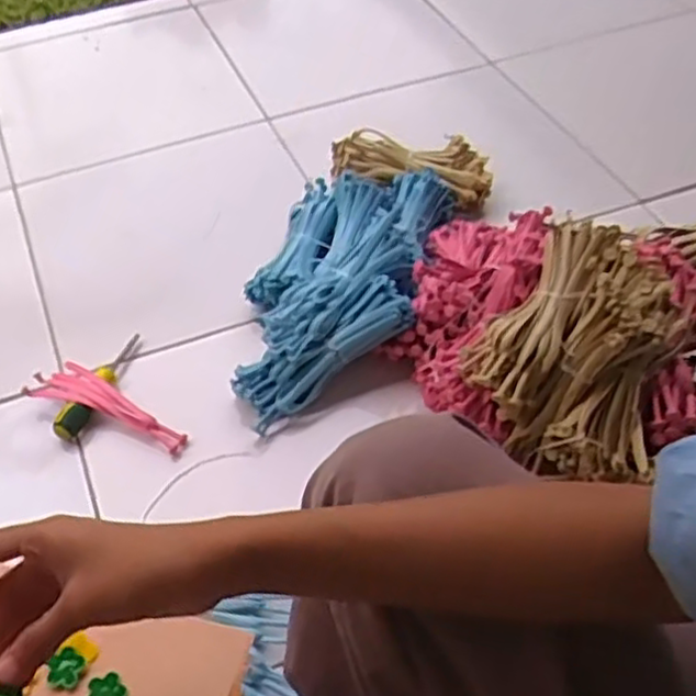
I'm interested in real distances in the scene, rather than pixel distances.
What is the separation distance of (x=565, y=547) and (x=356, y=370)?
0.500m

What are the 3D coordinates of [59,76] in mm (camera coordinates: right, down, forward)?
(-509, -479, 1376)

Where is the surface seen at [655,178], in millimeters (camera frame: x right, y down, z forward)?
(595, -328, 1599)

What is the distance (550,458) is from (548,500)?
39.2 cm

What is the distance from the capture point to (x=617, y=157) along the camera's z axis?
1.525 meters

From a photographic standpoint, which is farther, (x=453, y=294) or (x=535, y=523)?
(x=453, y=294)

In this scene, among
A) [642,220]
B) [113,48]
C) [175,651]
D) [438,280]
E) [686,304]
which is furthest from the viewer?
[113,48]

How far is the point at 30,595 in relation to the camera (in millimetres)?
380

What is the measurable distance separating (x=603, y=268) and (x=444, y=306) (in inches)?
6.35

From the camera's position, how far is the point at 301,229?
3.248 ft

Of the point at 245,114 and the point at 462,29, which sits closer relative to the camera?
the point at 245,114

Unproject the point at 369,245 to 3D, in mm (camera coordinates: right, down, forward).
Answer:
(22, -112, 874)

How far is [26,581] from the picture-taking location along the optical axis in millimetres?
379

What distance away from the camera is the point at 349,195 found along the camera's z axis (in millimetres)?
969

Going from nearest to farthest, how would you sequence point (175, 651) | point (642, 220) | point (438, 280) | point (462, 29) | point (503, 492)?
point (503, 492), point (175, 651), point (438, 280), point (642, 220), point (462, 29)

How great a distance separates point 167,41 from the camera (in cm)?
133.5

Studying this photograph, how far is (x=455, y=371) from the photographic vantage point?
2.508ft

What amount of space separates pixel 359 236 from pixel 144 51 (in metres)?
0.671

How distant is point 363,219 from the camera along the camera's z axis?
3.066 feet

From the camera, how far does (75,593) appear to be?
347 millimetres

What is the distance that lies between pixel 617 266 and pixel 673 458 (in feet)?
1.426

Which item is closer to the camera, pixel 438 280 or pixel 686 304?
pixel 686 304

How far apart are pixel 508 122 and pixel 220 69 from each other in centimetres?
50.4
